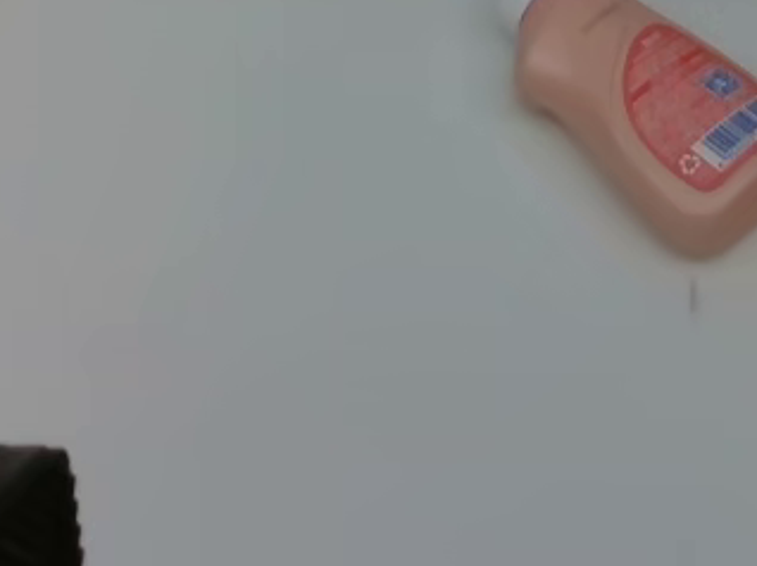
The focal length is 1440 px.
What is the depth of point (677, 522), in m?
0.375
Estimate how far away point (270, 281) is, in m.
0.419
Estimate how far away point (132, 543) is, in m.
0.373
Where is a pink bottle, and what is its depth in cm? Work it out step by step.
Location: (703, 146)
Opposite edges: (586, 149), (696, 40)
Apparent size = √((696 − 586)² + (149 − 40)²) = 155 px
Actual size ≈ 4.7 cm
Depth = focal length × actual size / apparent size = 1440 × 4.7 / 155 = 43.7 cm
